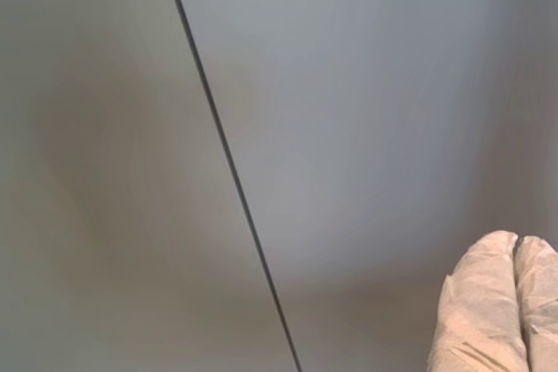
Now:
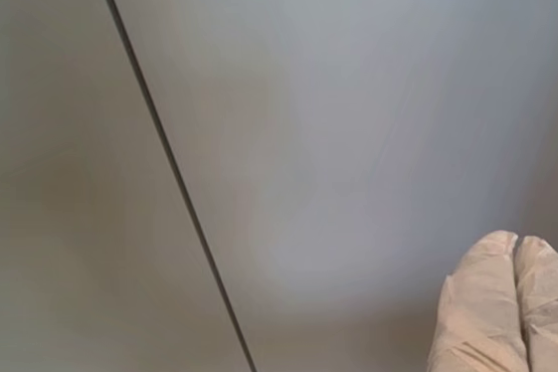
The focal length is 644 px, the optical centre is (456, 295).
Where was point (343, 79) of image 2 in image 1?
[351, 25]
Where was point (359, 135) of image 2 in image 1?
[365, 77]
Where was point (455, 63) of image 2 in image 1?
[445, 11]
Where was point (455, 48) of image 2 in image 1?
out of view
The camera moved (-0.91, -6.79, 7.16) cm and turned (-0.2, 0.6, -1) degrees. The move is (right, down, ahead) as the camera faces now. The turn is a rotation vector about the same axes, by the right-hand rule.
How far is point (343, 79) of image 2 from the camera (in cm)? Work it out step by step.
Match in image 1: (351, 25)
Lens distortion: small
With the camera's turn undone = (351, 25) rotated by (0.2, -0.6, 1) degrees = (349, 20)
Disparity in y = 20 - 79 = -59 px
Pixels from centre = 20 - 295 = -275 px
Depth = (focal length * move down - pixels from centre * move ahead) / disparity = (644 * (-6.79) - (-275) * 7.16) / (-59) = (-4372.76 - (-1969)) / (-59) = -2403.76 / (-59) = 40.7 cm
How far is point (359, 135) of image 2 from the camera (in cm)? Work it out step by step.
Match in image 1: (365, 77)
Lens distortion: small
With the camera's turn undone = (365, 77) rotated by (0.2, -0.6, 1) degrees = (362, 73)
Disparity in y = 73 - 135 = -62 px
Pixels from centre = 73 - 295 = -222 px
Depth = (focal length * move down - pixels from centre * move ahead) / disparity = (644 * (-6.79) - (-222) * 7.16) / (-62) = (-4372.76 - (-1589.52)) / (-62) = -2783.24 / (-62) = 44.9 cm
